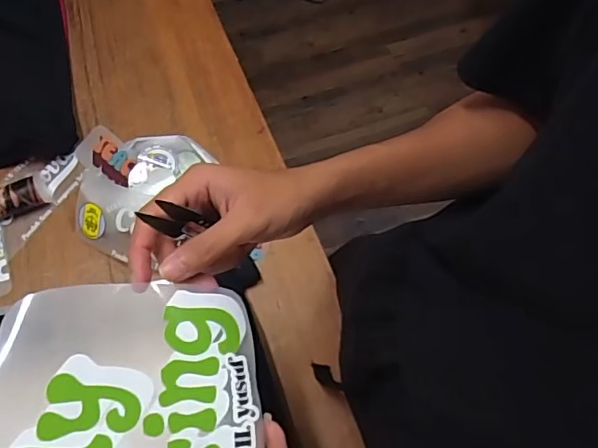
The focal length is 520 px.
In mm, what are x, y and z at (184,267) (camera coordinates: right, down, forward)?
(-71, 26, 315)

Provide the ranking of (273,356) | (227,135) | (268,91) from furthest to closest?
1. (268,91)
2. (227,135)
3. (273,356)

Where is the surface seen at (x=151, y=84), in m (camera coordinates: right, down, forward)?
(-0.264, -0.250, 0.889)

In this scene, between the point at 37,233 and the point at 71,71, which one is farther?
the point at 71,71

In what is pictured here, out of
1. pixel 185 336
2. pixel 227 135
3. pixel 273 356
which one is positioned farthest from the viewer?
pixel 227 135

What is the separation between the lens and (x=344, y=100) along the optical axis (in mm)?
1859

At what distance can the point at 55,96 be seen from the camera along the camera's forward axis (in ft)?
2.82

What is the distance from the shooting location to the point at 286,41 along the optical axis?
194.7 centimetres

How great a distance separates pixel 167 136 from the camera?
79.1cm

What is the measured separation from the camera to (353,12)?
2.02 metres

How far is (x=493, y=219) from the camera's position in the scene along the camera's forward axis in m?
0.37

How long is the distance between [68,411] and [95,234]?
520mm

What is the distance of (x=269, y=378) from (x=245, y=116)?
43.1cm

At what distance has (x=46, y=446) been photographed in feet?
0.84

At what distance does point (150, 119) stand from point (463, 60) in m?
0.59

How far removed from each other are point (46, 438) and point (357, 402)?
0.40 m

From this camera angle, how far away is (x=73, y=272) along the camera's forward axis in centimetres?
74.7

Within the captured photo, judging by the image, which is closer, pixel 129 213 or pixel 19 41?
pixel 129 213

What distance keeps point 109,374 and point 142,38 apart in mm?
807

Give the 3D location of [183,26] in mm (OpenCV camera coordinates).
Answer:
(-220, -375, 949)

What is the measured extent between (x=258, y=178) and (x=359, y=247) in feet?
0.99

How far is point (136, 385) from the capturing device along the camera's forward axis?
0.29m

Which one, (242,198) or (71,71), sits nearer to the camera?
(242,198)
